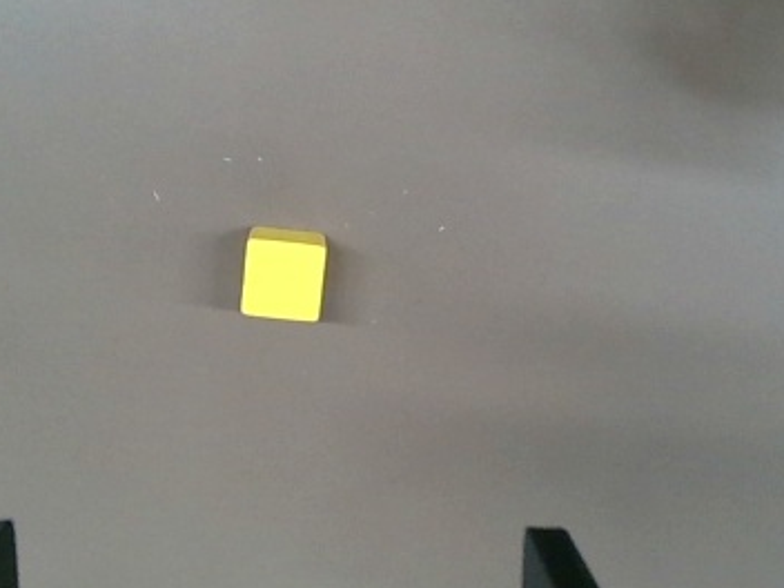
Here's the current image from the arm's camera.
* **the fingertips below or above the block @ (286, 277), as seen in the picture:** below
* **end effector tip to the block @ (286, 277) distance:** 39 centimetres
